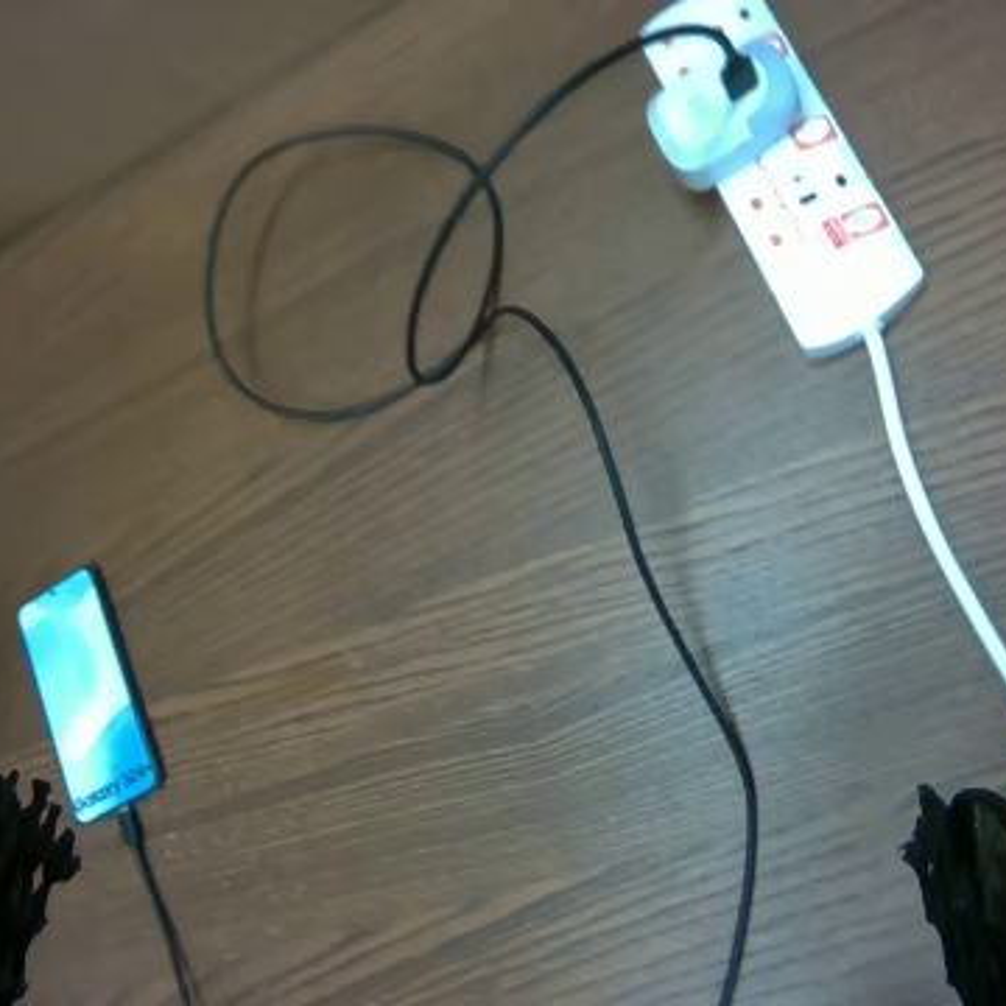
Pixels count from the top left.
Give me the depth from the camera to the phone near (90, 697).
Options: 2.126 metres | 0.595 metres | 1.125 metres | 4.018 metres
0.595 metres

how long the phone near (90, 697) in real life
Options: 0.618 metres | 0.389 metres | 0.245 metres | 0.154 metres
0.154 metres

